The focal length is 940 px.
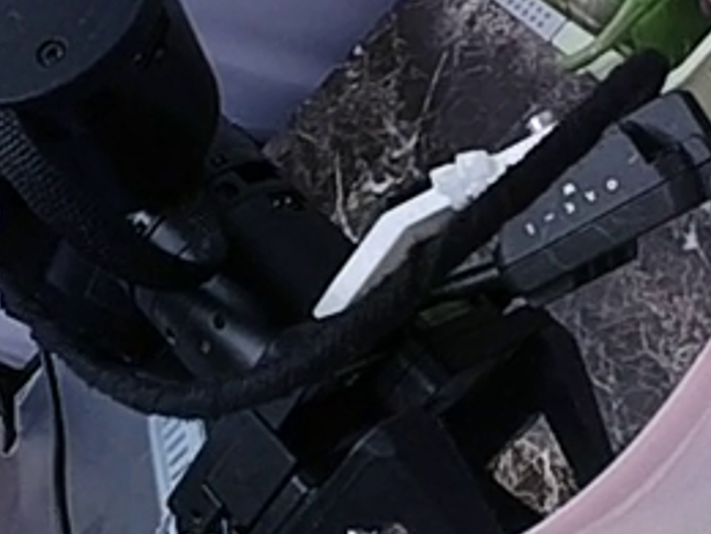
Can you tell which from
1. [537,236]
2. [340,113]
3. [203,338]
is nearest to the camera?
[537,236]

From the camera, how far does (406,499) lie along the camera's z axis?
191 mm

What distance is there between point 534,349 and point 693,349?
0.368ft

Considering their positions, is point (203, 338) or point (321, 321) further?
point (203, 338)

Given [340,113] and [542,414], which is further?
[340,113]

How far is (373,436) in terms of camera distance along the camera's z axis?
190 mm

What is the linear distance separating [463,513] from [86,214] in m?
0.109

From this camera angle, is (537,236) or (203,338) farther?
(203,338)

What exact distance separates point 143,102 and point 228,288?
0.056 meters

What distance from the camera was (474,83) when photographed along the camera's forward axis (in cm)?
48.6

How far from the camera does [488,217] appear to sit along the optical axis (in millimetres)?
195

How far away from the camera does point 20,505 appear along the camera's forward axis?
0.634 m

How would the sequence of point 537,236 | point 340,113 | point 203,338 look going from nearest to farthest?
point 537,236, point 203,338, point 340,113

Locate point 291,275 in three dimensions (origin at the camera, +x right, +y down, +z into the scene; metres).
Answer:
(-0.016, 0.002, 0.229)

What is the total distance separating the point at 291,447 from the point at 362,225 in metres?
0.306

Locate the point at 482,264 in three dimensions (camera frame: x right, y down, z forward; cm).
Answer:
(2.8, -0.1, 20.9)

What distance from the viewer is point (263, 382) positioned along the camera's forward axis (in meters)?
0.195

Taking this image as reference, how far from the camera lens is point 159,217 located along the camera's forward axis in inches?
8.87

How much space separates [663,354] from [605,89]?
0.174m

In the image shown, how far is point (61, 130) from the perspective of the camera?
0.611 ft

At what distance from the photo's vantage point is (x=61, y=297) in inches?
9.89

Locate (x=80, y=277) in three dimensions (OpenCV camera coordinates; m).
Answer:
(-0.075, 0.004, 0.249)

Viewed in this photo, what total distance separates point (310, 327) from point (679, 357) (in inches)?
6.95
